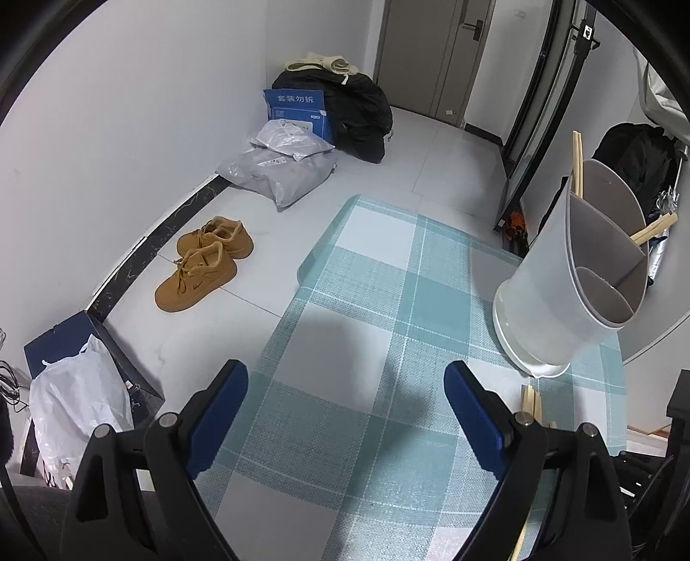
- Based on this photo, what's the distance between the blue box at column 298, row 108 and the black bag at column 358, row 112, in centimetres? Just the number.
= 26.6
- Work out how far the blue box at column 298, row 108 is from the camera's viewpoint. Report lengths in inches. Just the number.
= 37.0
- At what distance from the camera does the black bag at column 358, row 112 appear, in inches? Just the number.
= 38.2
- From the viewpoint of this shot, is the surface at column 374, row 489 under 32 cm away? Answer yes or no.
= Yes.
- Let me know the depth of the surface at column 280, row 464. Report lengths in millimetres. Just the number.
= 147
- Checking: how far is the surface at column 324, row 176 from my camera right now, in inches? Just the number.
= 40.5
